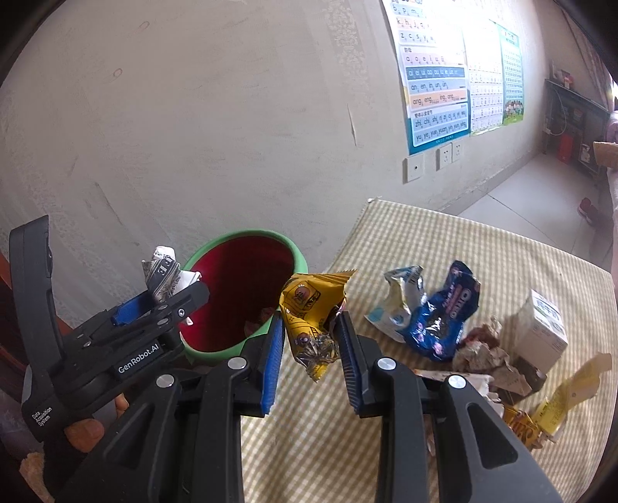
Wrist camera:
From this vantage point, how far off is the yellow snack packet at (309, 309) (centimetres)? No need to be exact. 12 cm.
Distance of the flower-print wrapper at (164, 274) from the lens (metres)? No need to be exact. 0.17 m or so.
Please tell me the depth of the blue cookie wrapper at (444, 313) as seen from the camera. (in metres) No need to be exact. About 0.24 m from the camera.
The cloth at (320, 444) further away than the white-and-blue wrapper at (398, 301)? no
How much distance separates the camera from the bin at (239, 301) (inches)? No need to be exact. Estimated at 20 in.
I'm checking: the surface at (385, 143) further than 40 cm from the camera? yes
